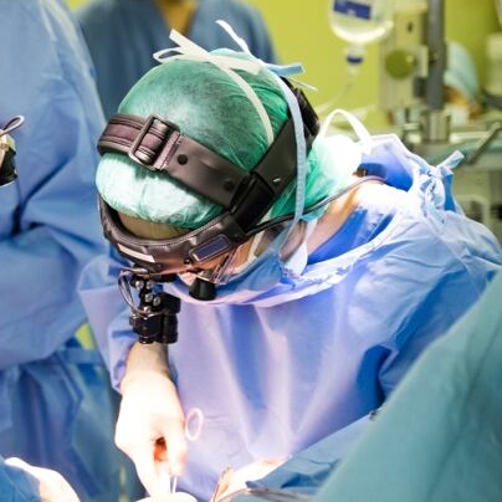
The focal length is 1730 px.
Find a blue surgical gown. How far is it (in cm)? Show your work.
Position in the image: (316, 323)
Edges: (182, 401), (476, 223)
Size in pixels = √((476 − 182)² + (401 − 223)²) = 344 px
True size ≈ 38.3 cm
Distance = focal length × true size ÷ size in pixels = 1730 × 38.3 ÷ 344 = 192.6 cm
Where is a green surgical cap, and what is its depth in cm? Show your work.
Position in the image: (210, 128)
Edges: (96, 175), (287, 113)
Size in pixels = √((287 − 96)² + (175 − 113)²) = 201 px
True size ≈ 20.9 cm
Distance = focal length × true size ÷ size in pixels = 1730 × 20.9 ÷ 201 = 179.9 cm
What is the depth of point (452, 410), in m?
1.273
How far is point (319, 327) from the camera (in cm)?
192.5
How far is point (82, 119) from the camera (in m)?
2.285
